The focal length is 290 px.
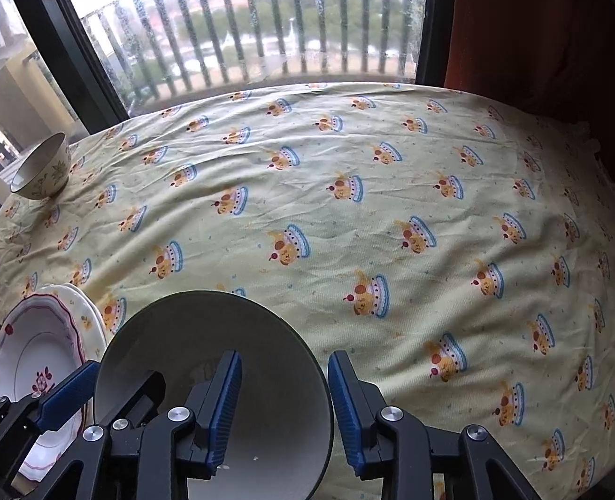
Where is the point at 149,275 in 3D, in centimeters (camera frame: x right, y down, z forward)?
(-14.9, 2.1, 24.6)

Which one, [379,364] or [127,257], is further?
[127,257]

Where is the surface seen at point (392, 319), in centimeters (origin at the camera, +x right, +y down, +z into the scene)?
(6.7, 5.3, 21.6)

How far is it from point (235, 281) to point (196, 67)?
2.07 metres

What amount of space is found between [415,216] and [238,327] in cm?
20.3

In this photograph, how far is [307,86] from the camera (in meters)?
0.40

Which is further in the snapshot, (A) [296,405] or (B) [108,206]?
(B) [108,206]

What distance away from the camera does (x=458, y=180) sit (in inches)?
11.56

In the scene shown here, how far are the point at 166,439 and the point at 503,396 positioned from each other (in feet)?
0.80

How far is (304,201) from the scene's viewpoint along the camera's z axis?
0.28m

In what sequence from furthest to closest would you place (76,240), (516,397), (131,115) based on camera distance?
1. (131,115)
2. (76,240)
3. (516,397)

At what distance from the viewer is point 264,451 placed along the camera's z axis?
120mm

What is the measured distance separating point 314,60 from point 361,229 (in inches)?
78.53

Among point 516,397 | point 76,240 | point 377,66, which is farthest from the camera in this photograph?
point 377,66

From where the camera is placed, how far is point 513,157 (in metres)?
0.32

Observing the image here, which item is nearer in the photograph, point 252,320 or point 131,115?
point 252,320

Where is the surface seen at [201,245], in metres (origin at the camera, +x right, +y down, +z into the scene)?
(-0.100, -0.006, 0.260)

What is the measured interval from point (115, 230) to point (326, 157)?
9.88 inches

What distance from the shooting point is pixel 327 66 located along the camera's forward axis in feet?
5.86

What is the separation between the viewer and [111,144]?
37.8cm

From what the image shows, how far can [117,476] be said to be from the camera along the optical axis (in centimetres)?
5.0

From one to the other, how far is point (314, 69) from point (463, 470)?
7.280ft

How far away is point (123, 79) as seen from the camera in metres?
0.51
